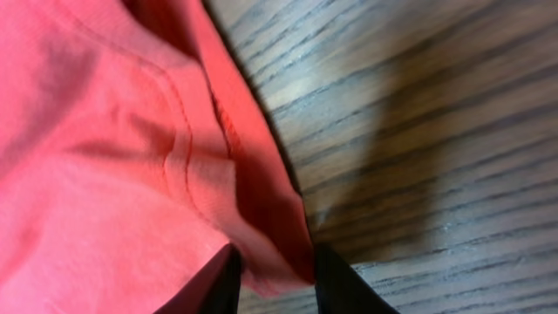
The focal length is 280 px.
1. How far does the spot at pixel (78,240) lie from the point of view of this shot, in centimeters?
The estimated depth of the spot at pixel (78,240) from the camera is 12.2 centimeters.
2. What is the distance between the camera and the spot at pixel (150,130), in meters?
From where the picture was taken, the spot at pixel (150,130) is about 0.095 meters away.
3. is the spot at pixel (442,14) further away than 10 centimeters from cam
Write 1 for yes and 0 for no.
0
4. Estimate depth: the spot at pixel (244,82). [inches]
The depth of the spot at pixel (244,82) is 3.4 inches.
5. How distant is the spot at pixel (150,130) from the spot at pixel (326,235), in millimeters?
Measured in 3D, the distance from the spot at pixel (326,235) to the spot at pixel (150,130) is 69 millimeters.
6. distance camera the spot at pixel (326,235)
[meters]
Looking through the camera, the spot at pixel (326,235) is about 0.095 meters away.
